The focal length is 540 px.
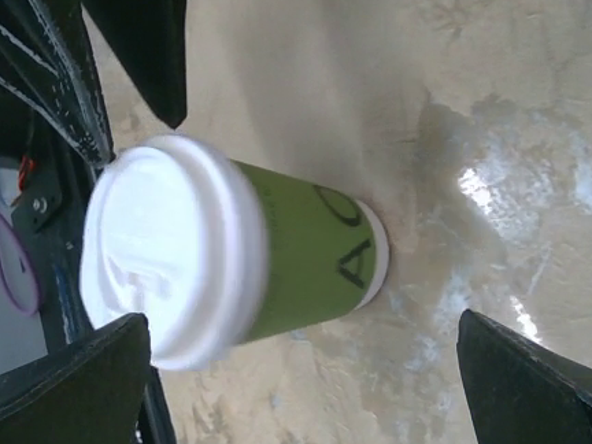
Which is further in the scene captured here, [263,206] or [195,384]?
[195,384]

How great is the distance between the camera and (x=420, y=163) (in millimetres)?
259

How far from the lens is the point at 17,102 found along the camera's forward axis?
49.5 centimetres

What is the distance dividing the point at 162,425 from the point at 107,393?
0.30 m

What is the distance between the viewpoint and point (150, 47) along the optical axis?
210 mm

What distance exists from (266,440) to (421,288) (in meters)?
0.14

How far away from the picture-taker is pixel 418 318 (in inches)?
10.04

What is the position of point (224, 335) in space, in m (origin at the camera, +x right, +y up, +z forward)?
(-0.024, -0.037, 0.176)

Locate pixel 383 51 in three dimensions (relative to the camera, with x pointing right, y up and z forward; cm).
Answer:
(4.4, 8.5, 27.5)

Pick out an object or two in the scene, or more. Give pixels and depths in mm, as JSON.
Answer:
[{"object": "takeout coffee", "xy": [310, 266], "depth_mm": 210}]

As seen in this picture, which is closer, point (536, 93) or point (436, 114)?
point (536, 93)

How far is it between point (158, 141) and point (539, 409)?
0.482 ft

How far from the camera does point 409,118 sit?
0.866ft

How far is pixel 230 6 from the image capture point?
1.163 ft

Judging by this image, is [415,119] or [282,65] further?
[282,65]

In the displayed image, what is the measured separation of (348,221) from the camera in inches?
9.47

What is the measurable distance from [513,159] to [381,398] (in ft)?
0.43

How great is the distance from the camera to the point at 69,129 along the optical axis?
7.78 inches
